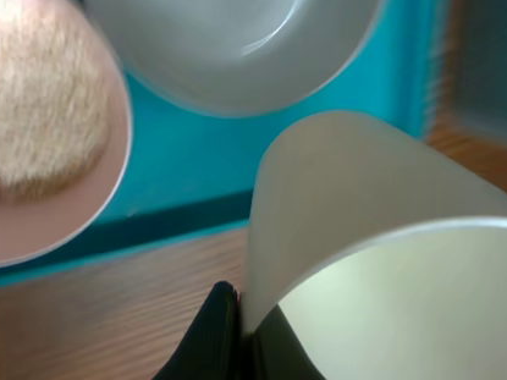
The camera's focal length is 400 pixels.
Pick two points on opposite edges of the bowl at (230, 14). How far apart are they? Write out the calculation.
True size ≈ 10.6 cm
Opposite edges: (102, 28), (370, 28)
Size in the image = 370 - 102 = 268 px
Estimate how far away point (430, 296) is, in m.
0.123
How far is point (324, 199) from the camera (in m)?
0.086
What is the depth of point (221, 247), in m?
0.243
